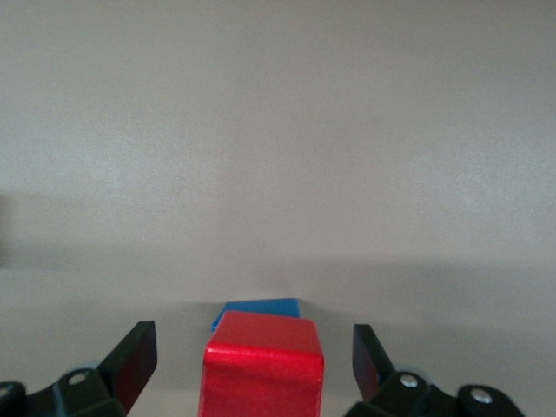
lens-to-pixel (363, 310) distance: 233 millimetres.
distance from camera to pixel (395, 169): 234 millimetres.
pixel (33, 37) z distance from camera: 239 millimetres.
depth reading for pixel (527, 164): 233 millimetres.
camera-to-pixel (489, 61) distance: 235 millimetres.
